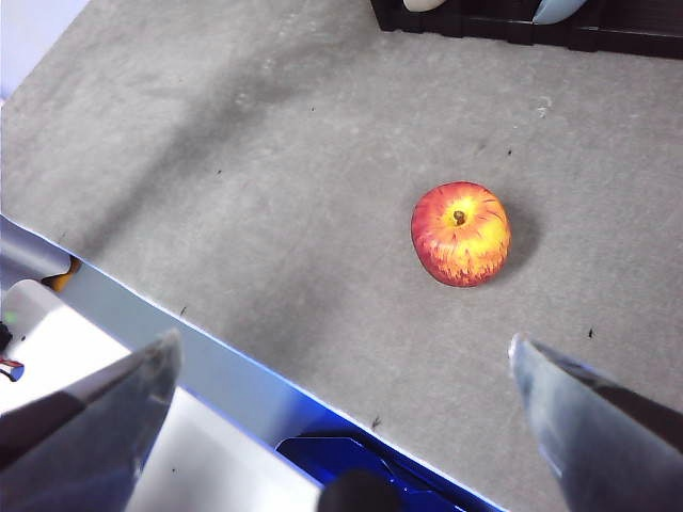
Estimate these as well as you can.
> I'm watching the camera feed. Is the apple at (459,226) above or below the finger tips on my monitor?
above
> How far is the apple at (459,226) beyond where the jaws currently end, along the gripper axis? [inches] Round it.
8in
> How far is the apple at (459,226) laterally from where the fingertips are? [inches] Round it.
right by 3in
